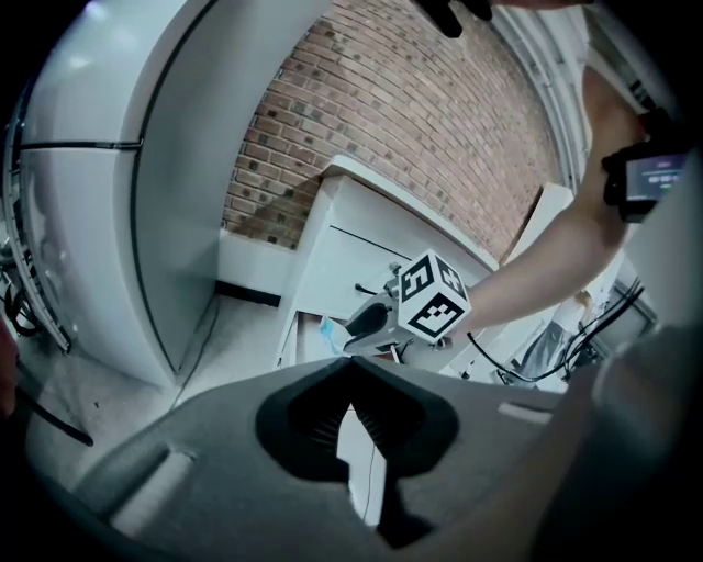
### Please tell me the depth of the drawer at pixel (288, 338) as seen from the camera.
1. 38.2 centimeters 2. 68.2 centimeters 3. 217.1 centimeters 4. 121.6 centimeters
1. 38.2 centimeters

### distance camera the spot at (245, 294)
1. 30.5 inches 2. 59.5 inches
1. 30.5 inches

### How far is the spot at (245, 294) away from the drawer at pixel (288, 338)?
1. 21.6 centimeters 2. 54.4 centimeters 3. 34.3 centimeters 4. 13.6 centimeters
2. 54.4 centimeters

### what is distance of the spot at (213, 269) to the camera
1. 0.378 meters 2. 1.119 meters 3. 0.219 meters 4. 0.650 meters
4. 0.650 meters

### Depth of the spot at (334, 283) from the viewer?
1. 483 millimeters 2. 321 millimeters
2. 321 millimeters

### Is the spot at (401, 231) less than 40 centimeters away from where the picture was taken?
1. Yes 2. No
1. Yes

